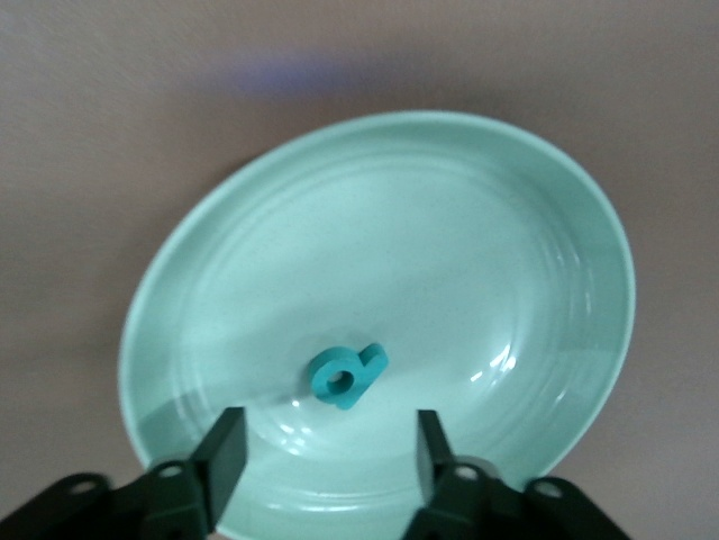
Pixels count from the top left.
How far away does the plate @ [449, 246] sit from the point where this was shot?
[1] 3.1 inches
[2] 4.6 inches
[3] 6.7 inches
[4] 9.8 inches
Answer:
[3] 6.7 inches
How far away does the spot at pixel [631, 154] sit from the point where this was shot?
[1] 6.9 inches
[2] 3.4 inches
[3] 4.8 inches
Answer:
[1] 6.9 inches
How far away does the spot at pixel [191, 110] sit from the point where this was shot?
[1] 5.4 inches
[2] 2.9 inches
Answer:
[1] 5.4 inches
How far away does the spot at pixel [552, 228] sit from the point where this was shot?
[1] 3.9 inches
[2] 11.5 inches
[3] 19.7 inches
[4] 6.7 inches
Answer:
[4] 6.7 inches
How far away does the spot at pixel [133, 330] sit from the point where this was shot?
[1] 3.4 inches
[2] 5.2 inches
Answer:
[2] 5.2 inches
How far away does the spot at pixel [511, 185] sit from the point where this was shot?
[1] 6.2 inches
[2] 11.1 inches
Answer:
[1] 6.2 inches
